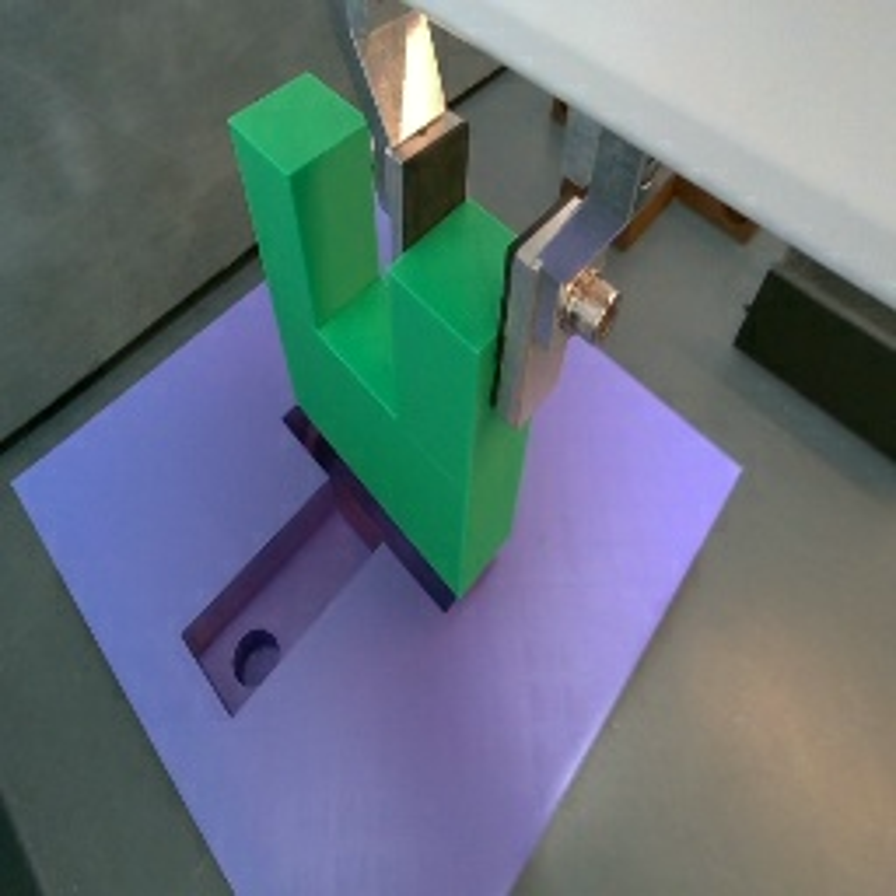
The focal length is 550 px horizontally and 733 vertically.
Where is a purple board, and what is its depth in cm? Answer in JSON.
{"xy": [404, 743], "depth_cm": 19.3}
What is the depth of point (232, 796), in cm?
18.4
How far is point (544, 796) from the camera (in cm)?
18.7
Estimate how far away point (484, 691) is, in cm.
20.2
